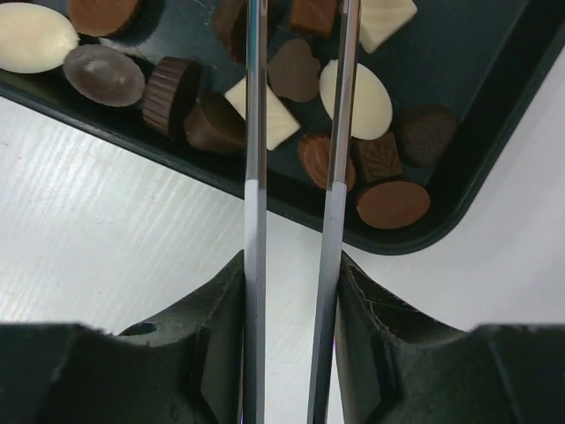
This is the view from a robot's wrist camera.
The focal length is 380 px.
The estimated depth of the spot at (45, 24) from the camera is 16.5 cm.
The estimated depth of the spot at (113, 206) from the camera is 20.5 cm.
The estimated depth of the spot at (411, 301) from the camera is 22.2 cm.
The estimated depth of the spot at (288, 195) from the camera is 18.7 cm.
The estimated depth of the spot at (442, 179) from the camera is 19.1 cm.
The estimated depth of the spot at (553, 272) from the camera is 21.8 cm.
